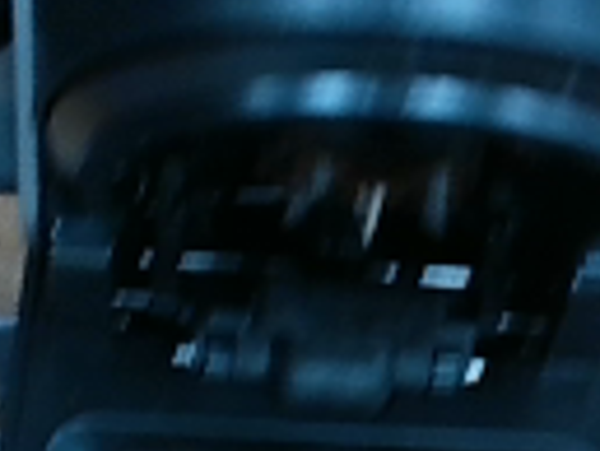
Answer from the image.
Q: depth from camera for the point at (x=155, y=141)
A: Measured from the camera, the point at (x=155, y=141) is 199 millimeters away.
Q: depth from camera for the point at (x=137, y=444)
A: Measured from the camera, the point at (x=137, y=444) is 259 millimeters away.
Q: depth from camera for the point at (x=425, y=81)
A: Measured from the camera, the point at (x=425, y=81) is 179 millimeters away.
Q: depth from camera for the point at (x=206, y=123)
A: Measured from the camera, the point at (x=206, y=123) is 189 millimeters away.
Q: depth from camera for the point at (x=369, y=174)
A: Measured from the camera, the point at (x=369, y=174) is 216 millimeters away.
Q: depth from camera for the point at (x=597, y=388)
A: Measured from the camera, the point at (x=597, y=388) is 270 millimeters away.
